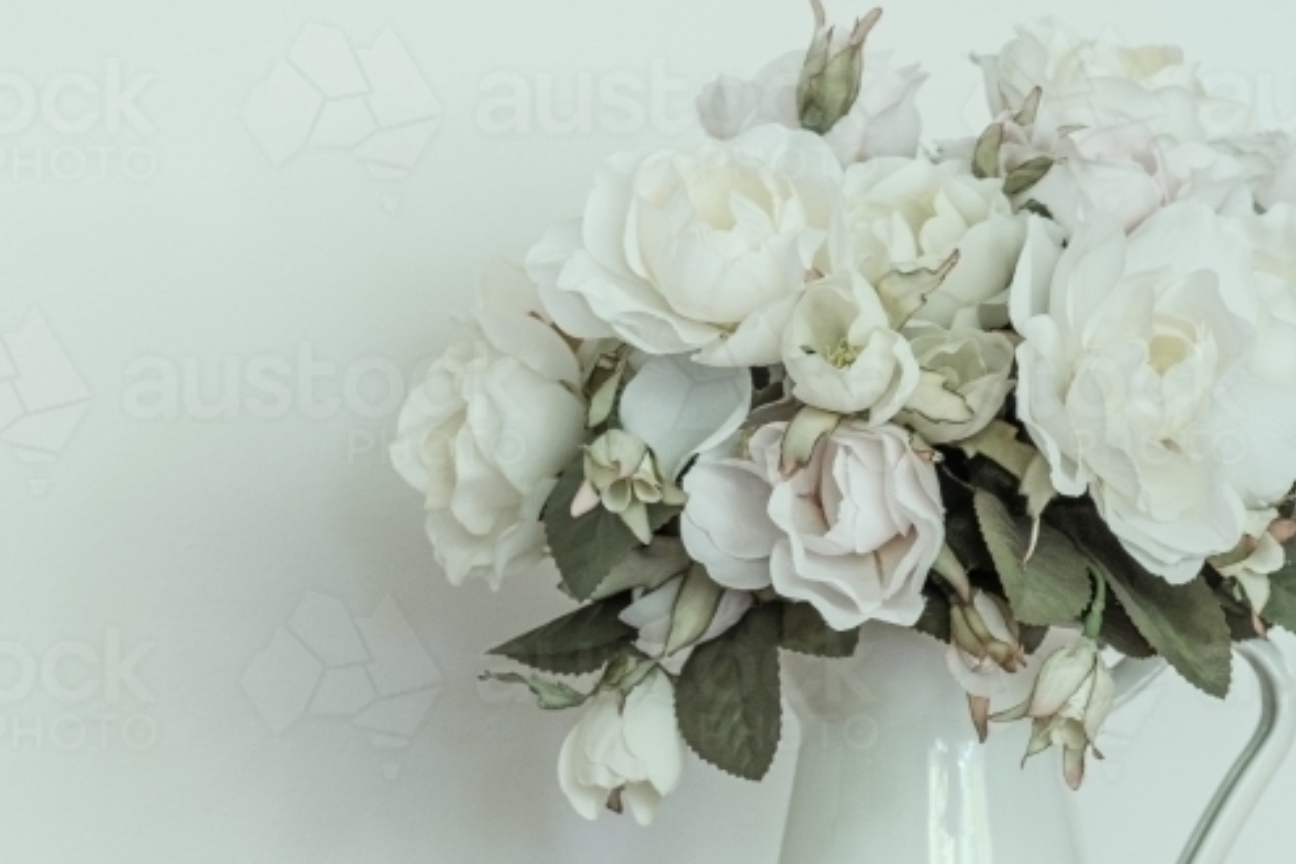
Can you estimate how far the white rose at (1155, 380) is from the pitcher handle at (1203, 836), in metres?
0.21 m
From where the camera stands, is the spot at (846, 95) or the spot at (354, 3) closer?
the spot at (846, 95)
Which of the spot at (1239, 480) or the spot at (242, 257) is the shorter distance from the camera?
the spot at (1239, 480)
What's the range from the camera to the white rose at (1155, 380), in metres?
1.13 m
What's the length of the vector from the spot at (1239, 480) to the spot at (242, 257), in metres?
0.44 m
I want to know how far the pitcher handle at (1203, 836) is from the camera. Give it in metres.
1.27 m
